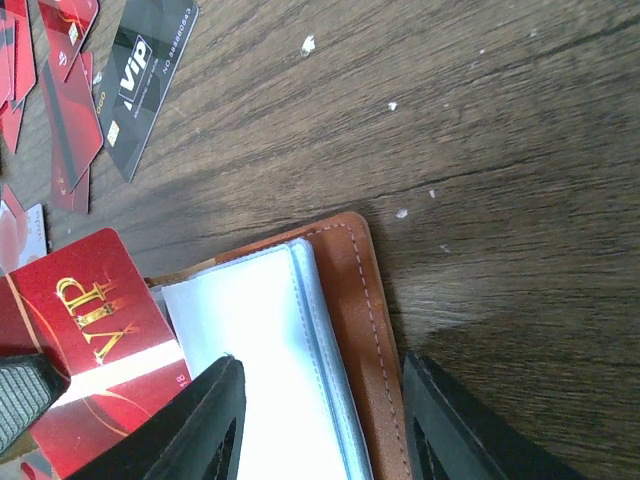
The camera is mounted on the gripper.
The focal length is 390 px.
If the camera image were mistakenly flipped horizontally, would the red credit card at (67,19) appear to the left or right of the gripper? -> Right
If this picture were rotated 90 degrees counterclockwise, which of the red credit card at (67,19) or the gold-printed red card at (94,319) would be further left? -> The red credit card
